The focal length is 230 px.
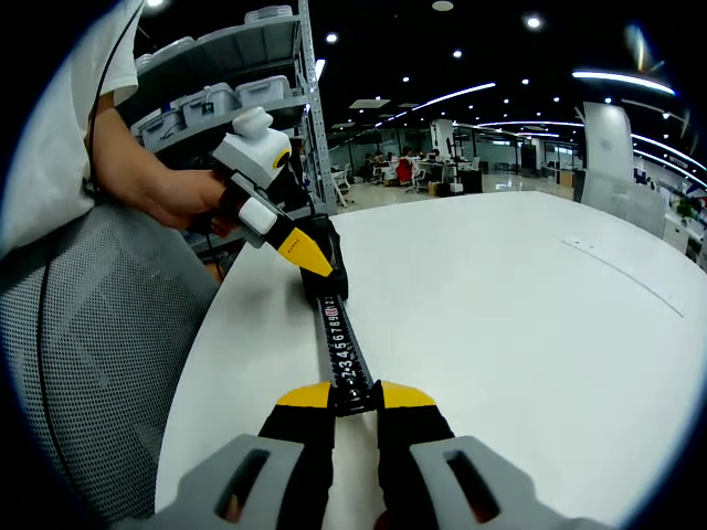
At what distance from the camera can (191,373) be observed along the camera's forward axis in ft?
0.535

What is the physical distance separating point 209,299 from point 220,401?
0.208 metres

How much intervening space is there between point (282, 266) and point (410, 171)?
206.66 inches

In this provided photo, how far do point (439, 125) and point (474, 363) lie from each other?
268.18 inches

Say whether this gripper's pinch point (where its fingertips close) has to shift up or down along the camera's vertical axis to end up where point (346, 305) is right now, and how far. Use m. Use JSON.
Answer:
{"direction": "up", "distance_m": 0.028}

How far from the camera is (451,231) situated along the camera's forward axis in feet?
1.311

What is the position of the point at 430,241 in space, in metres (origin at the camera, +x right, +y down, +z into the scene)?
(0.118, -0.051, 0.367)

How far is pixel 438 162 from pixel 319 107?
433.3 centimetres

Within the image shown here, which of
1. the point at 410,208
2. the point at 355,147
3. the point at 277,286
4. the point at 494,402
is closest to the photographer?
the point at 494,402

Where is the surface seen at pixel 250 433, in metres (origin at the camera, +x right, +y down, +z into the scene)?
(-0.071, 0.107, 0.115)

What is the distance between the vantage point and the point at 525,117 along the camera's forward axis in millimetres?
4196

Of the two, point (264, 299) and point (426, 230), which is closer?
point (264, 299)

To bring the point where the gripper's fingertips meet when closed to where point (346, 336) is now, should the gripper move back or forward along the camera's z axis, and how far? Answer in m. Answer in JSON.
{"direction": "forward", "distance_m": 0.036}

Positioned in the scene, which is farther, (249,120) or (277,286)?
(277,286)

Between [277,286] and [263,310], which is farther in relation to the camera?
[277,286]

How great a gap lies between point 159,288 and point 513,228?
0.587m

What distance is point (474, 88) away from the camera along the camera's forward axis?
11.500ft

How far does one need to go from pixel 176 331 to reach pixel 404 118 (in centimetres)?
703.2

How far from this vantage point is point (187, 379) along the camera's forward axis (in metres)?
0.156

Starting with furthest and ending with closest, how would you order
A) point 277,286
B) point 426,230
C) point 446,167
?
point 446,167
point 426,230
point 277,286

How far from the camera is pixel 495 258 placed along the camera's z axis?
0.283m

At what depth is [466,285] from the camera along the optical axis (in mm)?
240

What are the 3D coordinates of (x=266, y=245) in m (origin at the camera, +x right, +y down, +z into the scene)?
(-0.197, -0.058, 0.475)

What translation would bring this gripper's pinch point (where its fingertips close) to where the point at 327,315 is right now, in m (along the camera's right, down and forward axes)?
(-0.030, -0.026, 0.068)

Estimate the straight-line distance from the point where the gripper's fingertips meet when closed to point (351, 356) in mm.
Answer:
19

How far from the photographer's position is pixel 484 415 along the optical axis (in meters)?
0.108

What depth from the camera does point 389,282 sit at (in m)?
0.270
